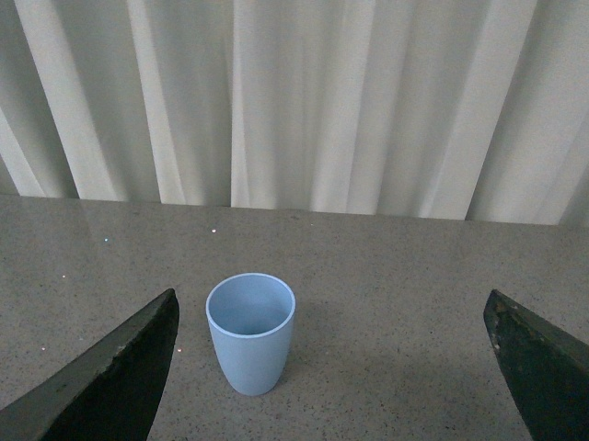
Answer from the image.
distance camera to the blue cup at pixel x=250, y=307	38.5 centimeters.
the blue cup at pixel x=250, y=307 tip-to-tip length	12.0 centimeters.
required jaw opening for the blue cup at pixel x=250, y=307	6.9 centimeters.
